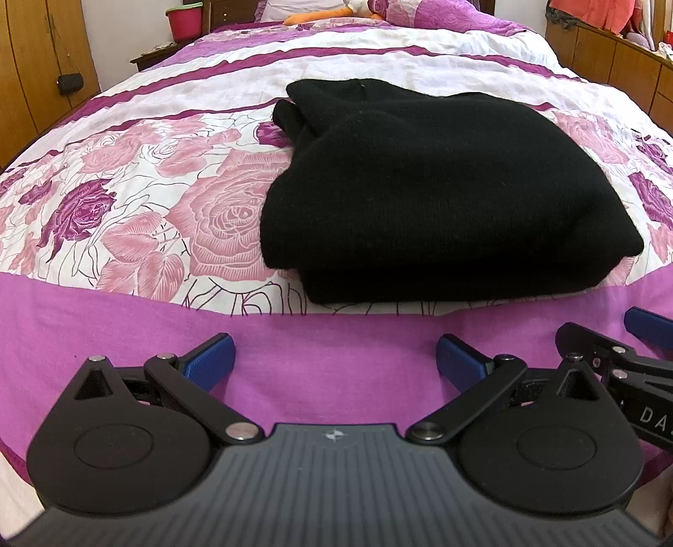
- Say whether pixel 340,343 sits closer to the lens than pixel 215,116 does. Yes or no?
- yes
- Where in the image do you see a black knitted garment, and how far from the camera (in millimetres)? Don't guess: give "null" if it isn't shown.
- 420,193, 127 mm
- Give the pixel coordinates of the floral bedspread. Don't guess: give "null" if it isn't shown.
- 138,202
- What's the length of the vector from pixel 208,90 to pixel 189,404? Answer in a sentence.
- The distance from pixel 208,90 to pixel 189,404 is 458 mm.
